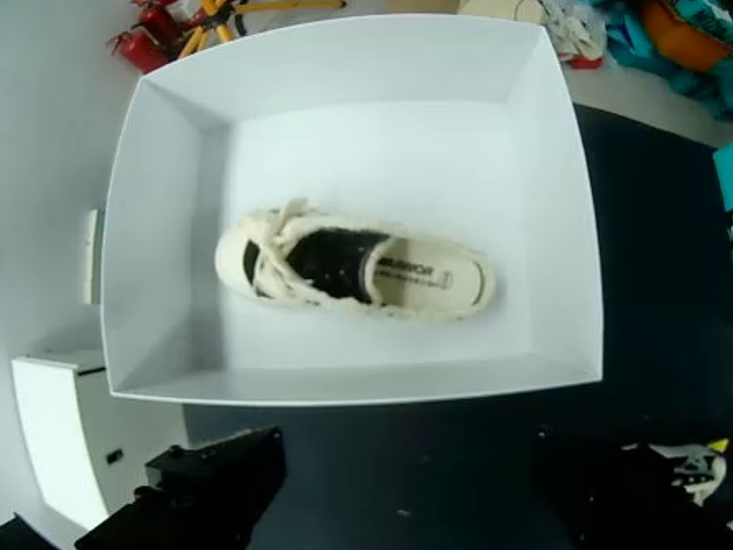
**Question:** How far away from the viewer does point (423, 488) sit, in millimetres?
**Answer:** ~319 millimetres

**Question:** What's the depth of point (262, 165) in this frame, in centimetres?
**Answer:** ~37.1 centimetres

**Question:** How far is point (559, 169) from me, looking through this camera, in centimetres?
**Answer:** ~23.8 centimetres

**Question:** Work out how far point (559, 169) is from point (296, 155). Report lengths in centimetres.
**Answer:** ~26.8 centimetres

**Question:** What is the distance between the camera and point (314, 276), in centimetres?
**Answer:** ~28.6 centimetres

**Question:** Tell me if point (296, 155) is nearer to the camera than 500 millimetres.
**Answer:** Yes

